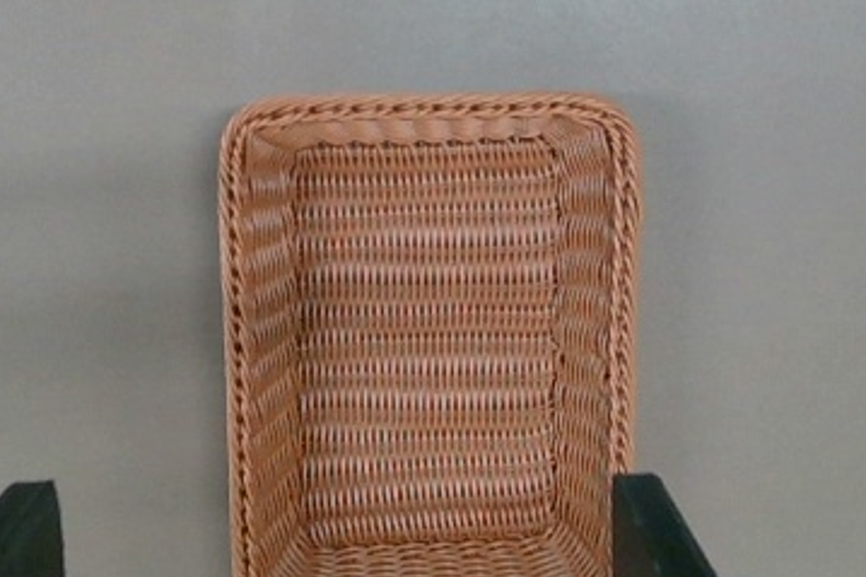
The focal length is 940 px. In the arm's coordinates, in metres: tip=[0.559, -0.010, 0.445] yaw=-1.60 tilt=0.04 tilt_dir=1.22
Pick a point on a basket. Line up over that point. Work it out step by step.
Basket: at (254, 368)
Spot straight below the gripper: (401, 177)
Gap right in the picture: about -0.090 m
Gap up in the picture: about -0.112 m
Picture right, in the arm's axes = (cos(yaw), sin(yaw)) = (cos(-1.60), sin(-1.60)) = (-0.029, -1.000)
Picture up, in the arm's axes = (-sin(yaw), cos(yaw)) = (1.000, -0.029)
Move = gap right * picture right + gap up * picture up = -0.090 * (-0.029, -1.000) + (-0.112) * (1.000, -0.029) = (-0.109, 0.093) m
Goal = tip + move = (0.559, -0.010) + (-0.109, 0.093) = (0.450, 0.083) m
Length of the move = sqrt((-0.109)^2 + 0.093^2) = 0.143 m
Lined up to begin with (within 0.02 m)? 0.143 >= 0.02, so no
